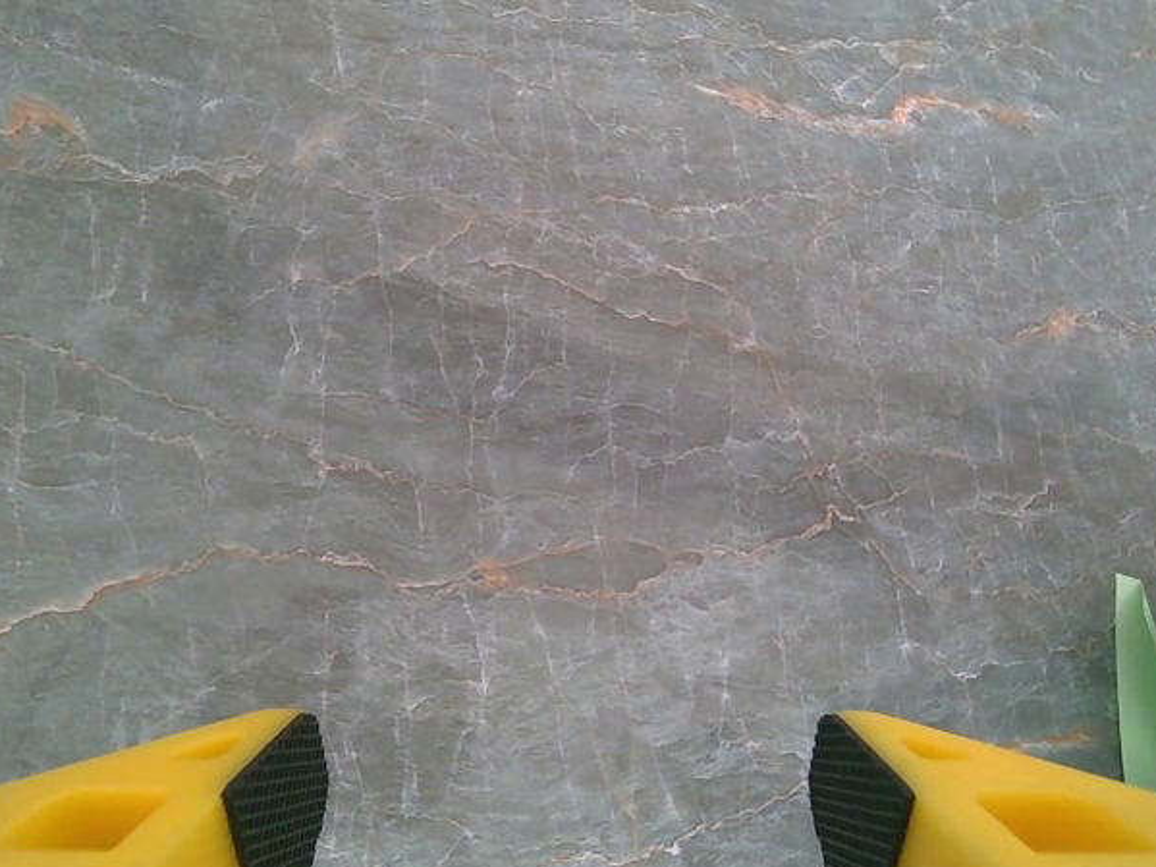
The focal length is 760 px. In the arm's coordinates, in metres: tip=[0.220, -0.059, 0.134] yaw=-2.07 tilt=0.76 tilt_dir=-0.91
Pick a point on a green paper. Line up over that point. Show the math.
Green paper: pixel (1149, 680)
Going straight down, the gripper lands at: (411, 690)
Gap right in the image ~ 0.282 m
Gap up in the image ~ -0.006 m
Image right, in the arm's axes = (cos(yaw), sin(yaw)) = (cos(-2.07), sin(-2.07)) = (-0.479, -0.878)
Image up, in the arm's axes = (-sin(yaw), cos(yaw)) = (0.878, -0.479)
Move = gap right * image right + gap up * image up = 0.282 * (-0.479, -0.878) + (-0.006) * (0.878, -0.479) = (-0.140, -0.245) m
Goal = tip + move = (0.220, -0.059) + (-0.140, -0.245) = (0.080, -0.304) m
Distance to move = sqrt((-0.140)**2 + (-0.245)**2) = 0.282 m
Lined up before the move (within 0.02 m)? 0.282 >= 0.02, so no
